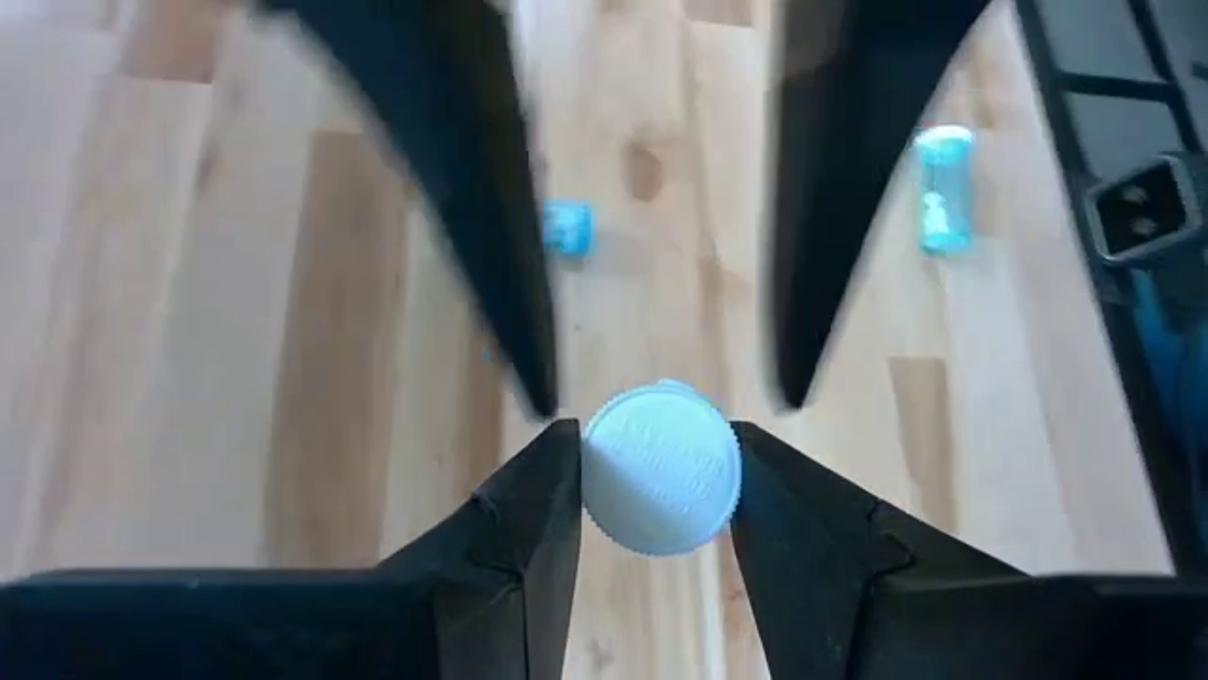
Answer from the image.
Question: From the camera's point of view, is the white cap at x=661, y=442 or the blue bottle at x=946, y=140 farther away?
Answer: Of the blue bottle at x=946, y=140 and the white cap at x=661, y=442, the more distant from the viewpoint is the blue bottle.

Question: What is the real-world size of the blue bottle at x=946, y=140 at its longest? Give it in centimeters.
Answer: The length of the blue bottle at x=946, y=140 is about 7 cm.

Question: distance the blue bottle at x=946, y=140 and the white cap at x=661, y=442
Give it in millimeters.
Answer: The white cap at x=661, y=442 lies at a distance from the blue bottle at x=946, y=140 of about 305 mm.

